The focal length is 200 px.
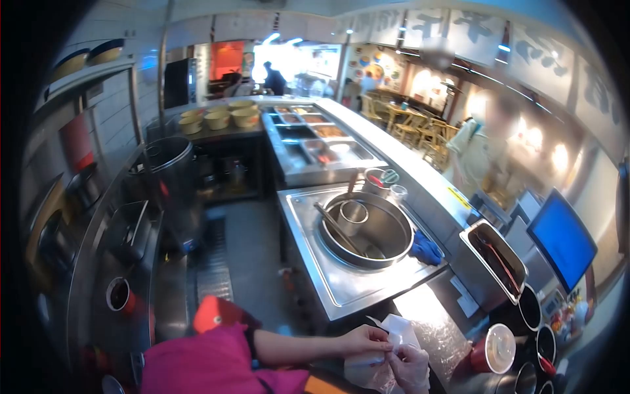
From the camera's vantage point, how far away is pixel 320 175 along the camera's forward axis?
112.8 cm

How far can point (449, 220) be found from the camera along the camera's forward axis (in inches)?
32.50

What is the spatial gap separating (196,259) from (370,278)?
4.672 feet

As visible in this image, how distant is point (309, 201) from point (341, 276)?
0.401 m

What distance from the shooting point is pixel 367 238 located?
1043mm

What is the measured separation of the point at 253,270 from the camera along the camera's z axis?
1.343m

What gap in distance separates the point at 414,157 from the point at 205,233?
5.732ft

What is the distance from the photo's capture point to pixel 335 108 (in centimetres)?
186.6

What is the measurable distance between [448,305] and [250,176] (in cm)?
181.7

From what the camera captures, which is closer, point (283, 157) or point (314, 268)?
point (314, 268)

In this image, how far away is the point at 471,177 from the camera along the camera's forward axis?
45.78 inches

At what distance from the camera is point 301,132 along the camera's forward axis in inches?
55.82

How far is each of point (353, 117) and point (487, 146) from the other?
3.870 feet

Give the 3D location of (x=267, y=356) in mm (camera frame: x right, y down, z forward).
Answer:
(-100, 250, 260)

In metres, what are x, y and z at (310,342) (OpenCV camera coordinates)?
(-0.027, 0.221, 0.277)

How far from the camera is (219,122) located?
4.908 ft

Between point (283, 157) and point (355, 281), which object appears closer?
point (355, 281)

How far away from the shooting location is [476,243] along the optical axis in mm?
594

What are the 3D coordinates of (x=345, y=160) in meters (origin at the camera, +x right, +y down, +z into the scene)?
(0.112, -0.289, 1.195)

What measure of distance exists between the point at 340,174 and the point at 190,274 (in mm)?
1427
